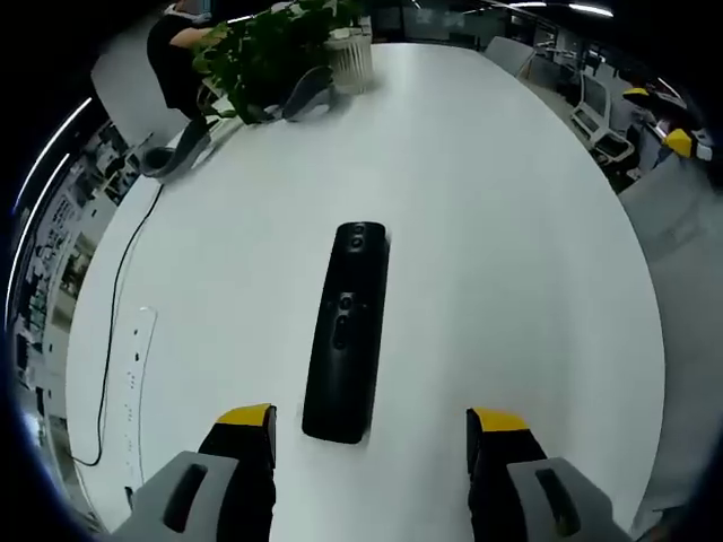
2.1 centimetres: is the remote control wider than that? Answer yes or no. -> Yes
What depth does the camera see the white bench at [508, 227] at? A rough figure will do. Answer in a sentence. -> The camera's distance to the white bench comes out to 18 centimetres.
